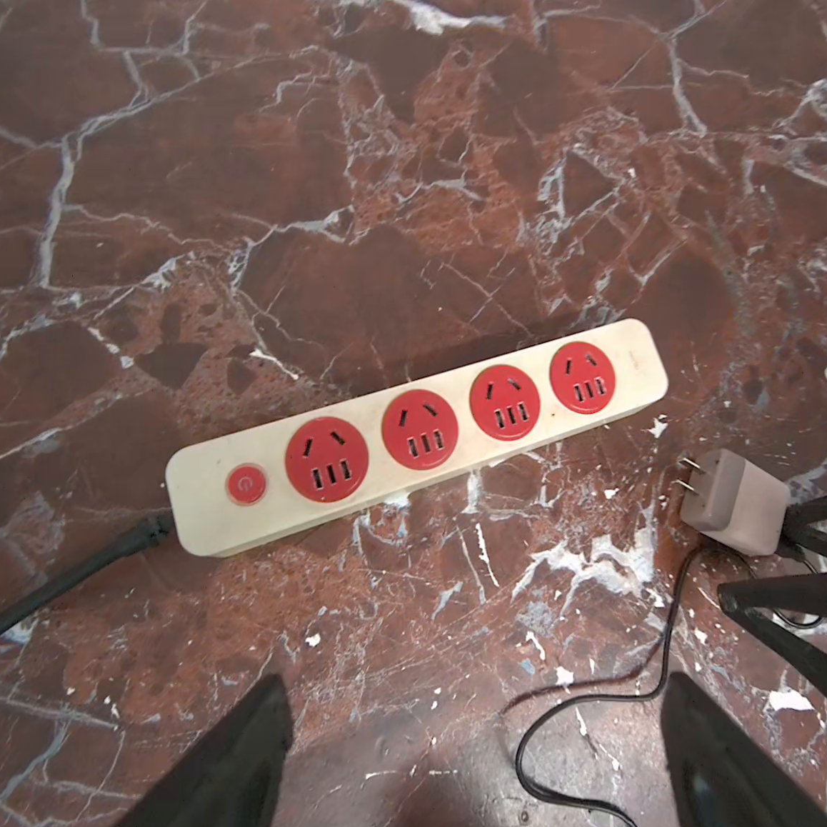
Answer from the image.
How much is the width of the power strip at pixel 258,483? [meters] 0.047 m
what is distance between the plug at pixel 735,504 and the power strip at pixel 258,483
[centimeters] 23.9 cm
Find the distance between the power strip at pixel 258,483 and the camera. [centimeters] 21.1 cm
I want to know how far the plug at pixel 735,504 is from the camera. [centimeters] 25.7 cm
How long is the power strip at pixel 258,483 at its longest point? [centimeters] 24.8 cm
